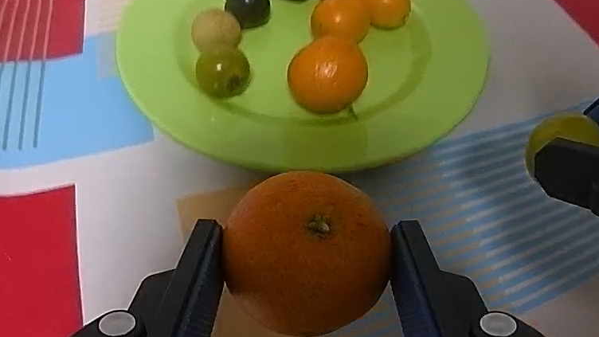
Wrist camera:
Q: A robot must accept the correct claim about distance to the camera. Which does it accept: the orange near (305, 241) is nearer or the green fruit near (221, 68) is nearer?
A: The orange is nearer.
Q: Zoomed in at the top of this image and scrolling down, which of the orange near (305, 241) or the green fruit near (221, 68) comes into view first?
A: The green fruit.
